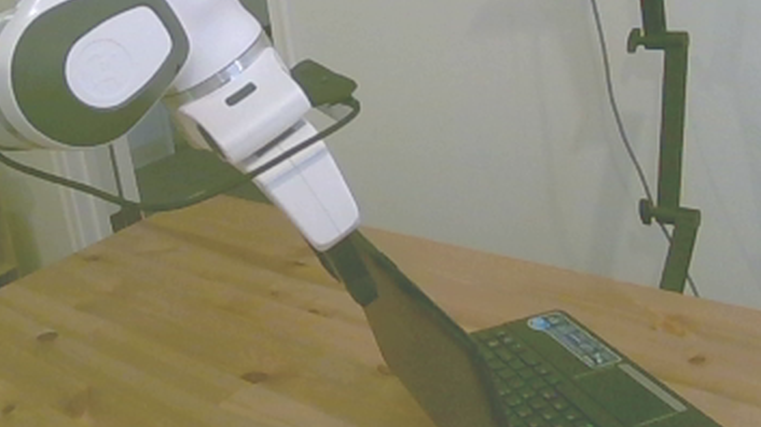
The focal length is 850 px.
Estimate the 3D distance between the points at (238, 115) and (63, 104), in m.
0.11
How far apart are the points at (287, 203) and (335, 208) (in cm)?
3.1
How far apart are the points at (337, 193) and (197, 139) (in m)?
0.11
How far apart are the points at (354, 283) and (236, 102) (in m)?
0.18
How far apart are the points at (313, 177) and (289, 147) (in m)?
0.02
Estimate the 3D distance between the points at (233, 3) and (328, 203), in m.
0.15
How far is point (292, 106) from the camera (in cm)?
52.9
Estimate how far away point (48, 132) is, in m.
0.48
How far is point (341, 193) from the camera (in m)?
0.54
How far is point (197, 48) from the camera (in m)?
0.54
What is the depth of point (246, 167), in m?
0.53
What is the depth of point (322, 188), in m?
0.53
